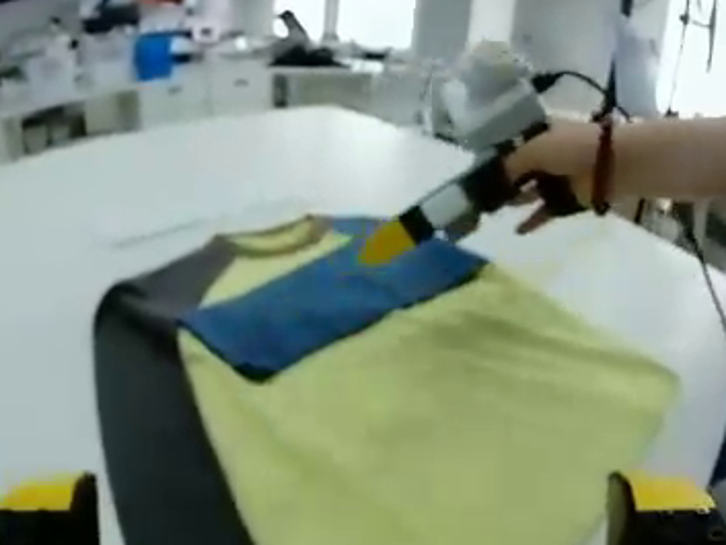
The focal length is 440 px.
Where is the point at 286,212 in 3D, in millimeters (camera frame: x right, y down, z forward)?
(-100, -80, 575)

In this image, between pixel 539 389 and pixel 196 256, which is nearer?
pixel 539 389

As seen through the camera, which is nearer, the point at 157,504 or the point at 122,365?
the point at 157,504

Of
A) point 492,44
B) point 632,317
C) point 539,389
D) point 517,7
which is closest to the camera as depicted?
point 492,44

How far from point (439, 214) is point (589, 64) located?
14.403 feet

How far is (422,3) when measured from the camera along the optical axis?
3746 mm

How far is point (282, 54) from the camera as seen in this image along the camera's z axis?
8.360 feet

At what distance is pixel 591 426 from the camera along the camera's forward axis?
0.282m

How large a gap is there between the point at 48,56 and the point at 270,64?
1.326 m

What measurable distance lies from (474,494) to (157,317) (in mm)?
272

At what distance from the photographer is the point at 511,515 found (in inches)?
8.60

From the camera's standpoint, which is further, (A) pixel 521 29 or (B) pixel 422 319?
(A) pixel 521 29

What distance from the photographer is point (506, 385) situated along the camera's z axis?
31.6 cm

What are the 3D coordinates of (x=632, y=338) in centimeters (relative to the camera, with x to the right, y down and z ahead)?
(27.5, 6.2, 38.4)

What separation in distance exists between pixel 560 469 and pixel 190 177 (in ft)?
2.142

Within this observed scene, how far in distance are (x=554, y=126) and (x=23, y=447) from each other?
43.6 cm

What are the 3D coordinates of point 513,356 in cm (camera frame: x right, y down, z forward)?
(12.5, 6.8, 34.6)

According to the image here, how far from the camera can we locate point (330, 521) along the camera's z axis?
0.688 feet

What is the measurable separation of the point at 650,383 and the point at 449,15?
415.5 centimetres

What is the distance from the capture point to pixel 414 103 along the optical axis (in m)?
2.591

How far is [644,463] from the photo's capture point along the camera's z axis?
25.1 centimetres

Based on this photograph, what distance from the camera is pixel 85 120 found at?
3.515 metres

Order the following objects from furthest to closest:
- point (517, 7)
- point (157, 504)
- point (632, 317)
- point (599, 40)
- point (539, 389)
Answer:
point (517, 7), point (599, 40), point (632, 317), point (539, 389), point (157, 504)
